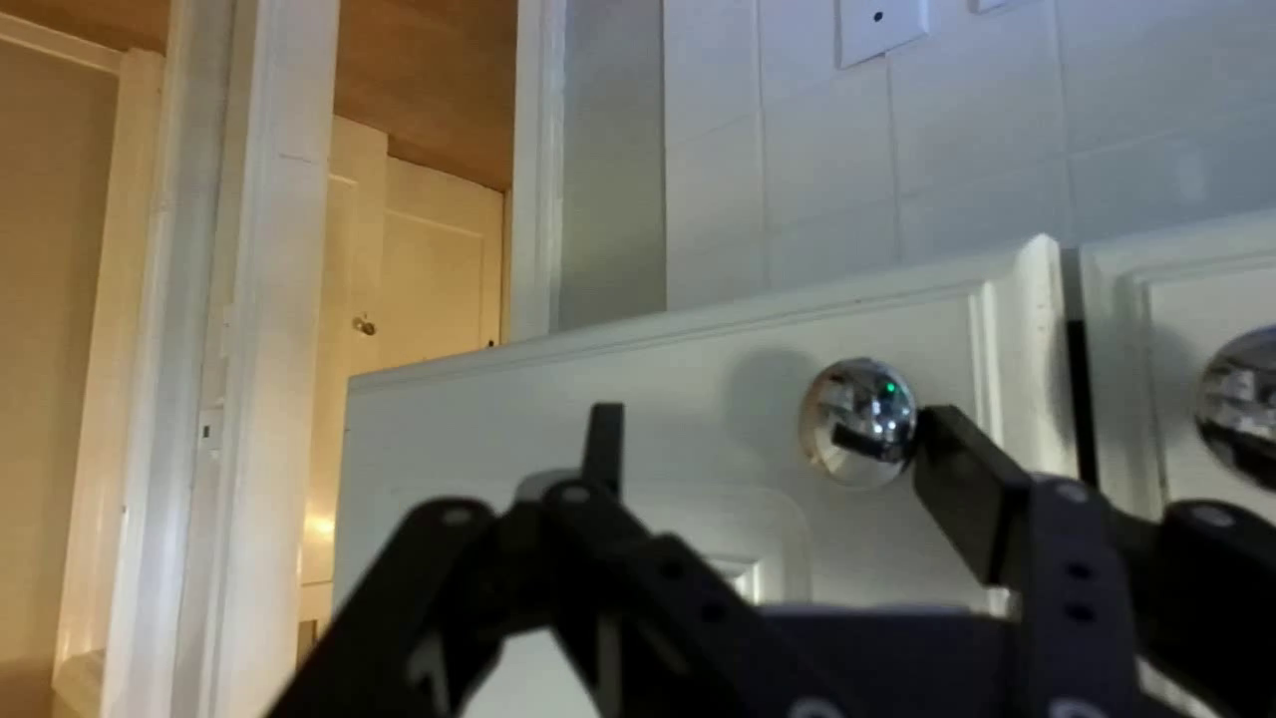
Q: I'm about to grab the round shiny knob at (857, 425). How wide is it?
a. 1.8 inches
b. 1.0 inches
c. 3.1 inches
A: b
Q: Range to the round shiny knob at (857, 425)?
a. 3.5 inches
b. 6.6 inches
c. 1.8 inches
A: b
